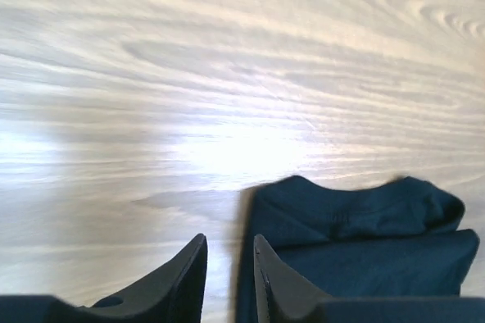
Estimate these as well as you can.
Robot, is the black cloth at pixel (388, 239) under 490 mm from your finger tips?
Options: Yes | No
Answer: Yes
